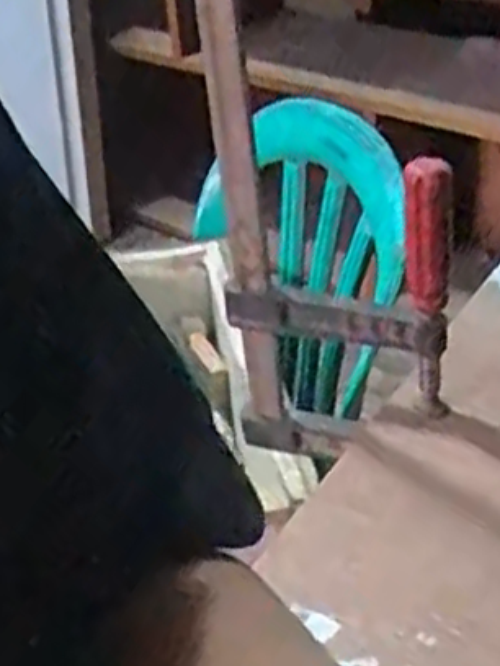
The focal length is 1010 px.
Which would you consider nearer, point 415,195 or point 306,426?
point 415,195

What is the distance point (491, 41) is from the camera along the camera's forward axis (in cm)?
187.7

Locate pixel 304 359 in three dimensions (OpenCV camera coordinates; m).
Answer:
(0.040, 0.020, 0.737)

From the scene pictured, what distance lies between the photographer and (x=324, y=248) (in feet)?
3.60

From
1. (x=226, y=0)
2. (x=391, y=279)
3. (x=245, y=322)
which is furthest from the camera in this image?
(x=391, y=279)

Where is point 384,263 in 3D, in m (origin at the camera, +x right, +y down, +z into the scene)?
(0.130, -0.067, 0.977)

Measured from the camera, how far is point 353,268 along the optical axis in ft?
3.45

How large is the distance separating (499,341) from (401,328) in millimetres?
149

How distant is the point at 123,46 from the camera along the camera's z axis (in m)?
2.15

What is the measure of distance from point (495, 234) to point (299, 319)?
5.038ft

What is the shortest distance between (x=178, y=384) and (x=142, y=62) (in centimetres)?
183.3

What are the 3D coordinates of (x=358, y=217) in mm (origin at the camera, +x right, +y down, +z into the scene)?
(110, -116, 1024)

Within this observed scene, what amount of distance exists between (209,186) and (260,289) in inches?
19.28

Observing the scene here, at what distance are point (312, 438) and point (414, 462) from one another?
11.3cm

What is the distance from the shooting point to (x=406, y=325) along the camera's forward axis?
680 millimetres

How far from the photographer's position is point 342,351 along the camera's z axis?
2.367 feet

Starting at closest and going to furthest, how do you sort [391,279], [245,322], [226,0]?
[226,0] → [245,322] → [391,279]

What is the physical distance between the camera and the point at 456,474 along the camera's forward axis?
0.67m

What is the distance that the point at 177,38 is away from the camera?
2.06 meters

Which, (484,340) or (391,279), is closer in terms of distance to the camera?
(484,340)

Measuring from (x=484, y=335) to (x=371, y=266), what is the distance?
0.789 feet

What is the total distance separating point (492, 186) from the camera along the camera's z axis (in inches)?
83.54

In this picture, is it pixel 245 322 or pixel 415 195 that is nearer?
pixel 415 195
